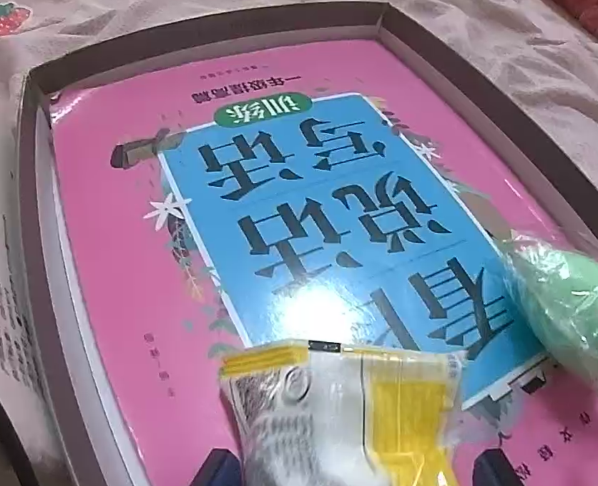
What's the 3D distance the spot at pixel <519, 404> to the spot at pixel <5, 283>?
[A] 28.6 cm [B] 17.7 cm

B

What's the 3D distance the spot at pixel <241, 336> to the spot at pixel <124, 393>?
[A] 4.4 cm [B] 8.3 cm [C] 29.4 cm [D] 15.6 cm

A

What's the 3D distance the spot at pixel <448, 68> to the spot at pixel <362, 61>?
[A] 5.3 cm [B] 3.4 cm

A

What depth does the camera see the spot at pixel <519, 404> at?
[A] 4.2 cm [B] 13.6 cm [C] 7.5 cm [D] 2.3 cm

B

